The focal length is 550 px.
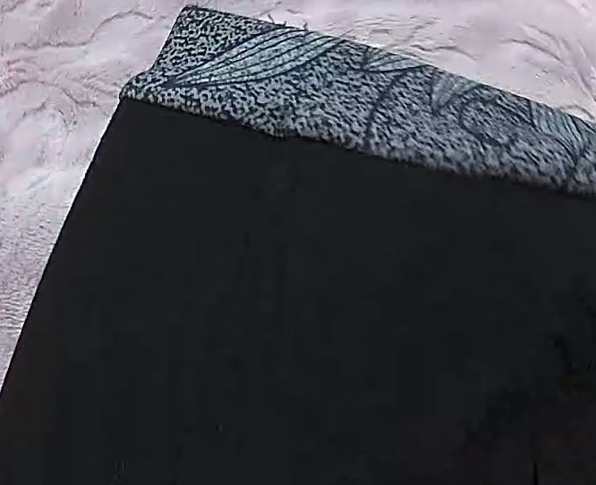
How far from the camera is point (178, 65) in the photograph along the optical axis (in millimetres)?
156

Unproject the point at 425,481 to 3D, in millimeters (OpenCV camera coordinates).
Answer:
(28, 46, 103)

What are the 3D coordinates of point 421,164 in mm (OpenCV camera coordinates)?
(32, -21, 138)

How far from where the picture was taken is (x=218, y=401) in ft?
0.350

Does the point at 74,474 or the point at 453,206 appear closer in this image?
the point at 74,474

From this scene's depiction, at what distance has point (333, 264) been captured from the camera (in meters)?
0.124

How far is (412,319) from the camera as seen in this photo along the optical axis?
11.9 centimetres

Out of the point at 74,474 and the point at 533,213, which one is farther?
the point at 533,213

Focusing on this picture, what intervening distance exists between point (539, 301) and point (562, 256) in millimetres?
17

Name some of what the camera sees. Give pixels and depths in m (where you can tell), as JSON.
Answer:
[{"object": "black pants", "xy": [306, 415], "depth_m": 0.107}, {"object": "grey patterned waistband", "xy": [439, 111]}]

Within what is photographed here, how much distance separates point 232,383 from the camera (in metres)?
0.109

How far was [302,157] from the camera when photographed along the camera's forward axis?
137 millimetres

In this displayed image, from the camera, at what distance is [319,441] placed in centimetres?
10.5

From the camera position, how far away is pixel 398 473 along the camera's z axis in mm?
103

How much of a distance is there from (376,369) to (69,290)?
69mm

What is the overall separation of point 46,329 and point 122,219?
0.031m
